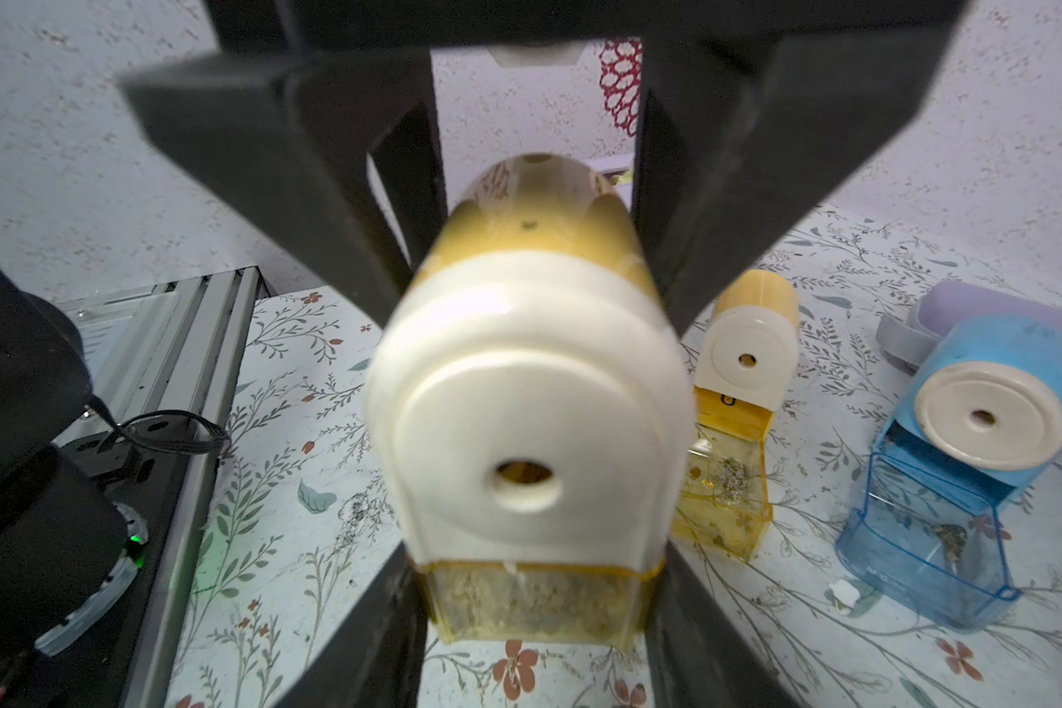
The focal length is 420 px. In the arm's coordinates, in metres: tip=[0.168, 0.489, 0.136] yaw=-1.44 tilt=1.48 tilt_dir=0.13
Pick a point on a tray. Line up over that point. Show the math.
Tray: pixel (491, 597)
Going straight down, the gripper lands at: (537, 564)
Offset right in the picture ≈ -0.008 m
Offset up in the picture ≈ -0.012 m
Picture right, in the arm's axes = (cos(yaw), sin(yaw)) = (cos(-1.44), sin(-1.44)) = (0.130, -0.991)
Picture up, in the arm's axes = (-sin(yaw), cos(yaw)) = (0.991, 0.130)
Move = offset right · picture right + offset up · picture up = -0.008 · (0.130, -0.991) + (-0.012) · (0.991, 0.130) = (-0.013, 0.006) m
New position = tip + move = (0.168, 0.489) + (-0.013, 0.006) = (0.155, 0.495) m
Length of the move = √((-0.013)² + 0.006²) = 0.014 m
Lined up to begin with (within 0.02 m)? 0.014 < 0.02, so yes
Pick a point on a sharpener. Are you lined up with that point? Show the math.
Sharpener: pixel (528, 410)
Going straight down, the gripper lands at: (537, 564)
Offset right in the picture ≈ 0.002 m
Offset up in the picture ≈ -0.016 m (as if seen from straight overhead; perspective puts the point's pixel above the landing spot)
Picture right, in the arm's axes = (cos(yaw), sin(yaw)) = (cos(-1.44), sin(-1.44)) = (0.130, -0.991)
Picture up, in the arm's axes = (-sin(yaw), cos(yaw)) = (0.991, 0.130)
Move = offset right · picture right + offset up · picture up = 0.002 · (0.130, -0.991) + (-0.016) · (0.991, 0.130) = (-0.016, -0.004) m
New position = tip + move = (0.168, 0.489) + (-0.016, -0.004) = (0.152, 0.485) m
Length of the move = √((-0.016)² + (-0.004)²) = 0.016 m
Lined up (within 0.02 m)? 0.016 < 0.02, so yes
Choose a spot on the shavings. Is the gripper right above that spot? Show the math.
Shavings: pixel (953, 539)
Going straight down, the gripper lands at: (537, 564)
Offset right in the picture ≈ 0.204 m
Offset up in the picture ≈ 0.074 m
Picture right, in the arm's axes = (cos(yaw), sin(yaw)) = (cos(-1.44), sin(-1.44)) = (0.130, -0.991)
Picture up, in the arm's axes = (-sin(yaw), cos(yaw)) = (0.991, 0.130)
Move = offset right · picture right + offset up · picture up = 0.204 · (0.130, -0.991) + 0.074 · (0.991, 0.130) = (0.100, -0.193) m
New position = tip + move = (0.168, 0.489) + (0.100, -0.193) = (0.268, 0.296) m
Length of the move = √(0.100² + (-0.193)²) = 0.217 m
Lined up (within 0.02 m)? 0.217 ≥ 0.02, so no
